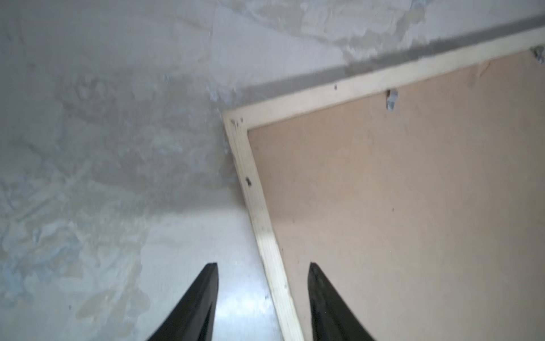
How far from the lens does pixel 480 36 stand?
18.7 cm

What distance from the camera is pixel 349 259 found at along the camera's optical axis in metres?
0.16

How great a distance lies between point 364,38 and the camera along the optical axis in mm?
168

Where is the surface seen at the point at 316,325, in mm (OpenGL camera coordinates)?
(23, -64, -82)

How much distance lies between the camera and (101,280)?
0.447 ft

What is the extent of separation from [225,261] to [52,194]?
129 mm

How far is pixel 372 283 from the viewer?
0.540 ft

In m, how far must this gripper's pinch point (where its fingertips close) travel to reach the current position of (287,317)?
0.09

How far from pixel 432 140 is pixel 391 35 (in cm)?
9.7

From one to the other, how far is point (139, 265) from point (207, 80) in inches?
5.47

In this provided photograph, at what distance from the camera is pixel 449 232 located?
0.18m

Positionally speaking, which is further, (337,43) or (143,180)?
(337,43)

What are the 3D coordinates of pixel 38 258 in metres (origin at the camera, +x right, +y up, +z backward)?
(-0.155, -0.061, -0.131)

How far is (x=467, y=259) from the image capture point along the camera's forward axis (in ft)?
0.58

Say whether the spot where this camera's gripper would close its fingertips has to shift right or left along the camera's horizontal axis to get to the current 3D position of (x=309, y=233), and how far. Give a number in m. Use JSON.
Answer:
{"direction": "right", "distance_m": 0.039}

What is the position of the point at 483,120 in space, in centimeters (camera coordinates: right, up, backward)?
(21.3, 4.0, -18.4)

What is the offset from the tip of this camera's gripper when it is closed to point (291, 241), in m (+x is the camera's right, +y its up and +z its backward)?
(0.024, -0.007, -0.062)

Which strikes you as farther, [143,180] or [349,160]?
[349,160]

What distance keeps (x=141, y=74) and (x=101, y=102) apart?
1.33 inches

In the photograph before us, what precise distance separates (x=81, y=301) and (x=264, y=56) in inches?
8.50

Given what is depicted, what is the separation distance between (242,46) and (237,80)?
2.6cm

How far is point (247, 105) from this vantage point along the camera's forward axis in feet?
0.50

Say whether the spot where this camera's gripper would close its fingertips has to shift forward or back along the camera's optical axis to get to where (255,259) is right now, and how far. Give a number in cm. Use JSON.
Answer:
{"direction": "forward", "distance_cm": 5.8}

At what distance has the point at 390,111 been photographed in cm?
17.0

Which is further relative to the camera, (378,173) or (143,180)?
(378,173)
